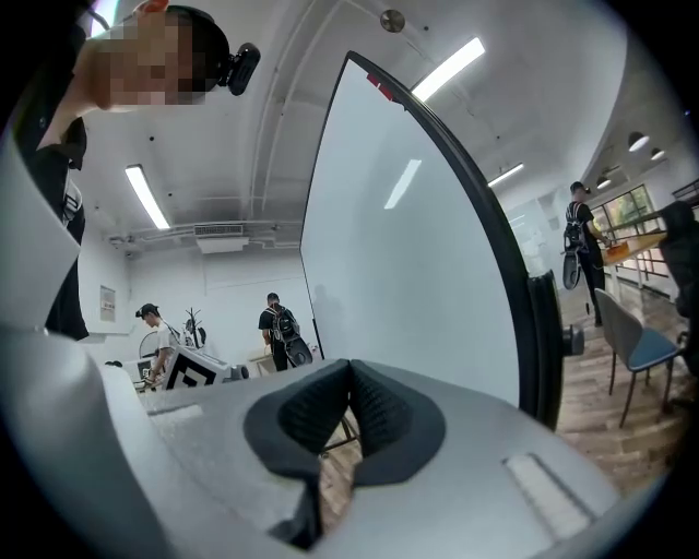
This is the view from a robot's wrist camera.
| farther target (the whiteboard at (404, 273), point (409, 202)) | the whiteboard at (404, 273) |
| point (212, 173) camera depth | 176.7 cm |
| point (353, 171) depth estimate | 31.9 cm |
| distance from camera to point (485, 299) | 13.3 cm |
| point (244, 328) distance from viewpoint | 293.3 cm |
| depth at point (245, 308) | 305.3 cm |
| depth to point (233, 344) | 273.8 cm |
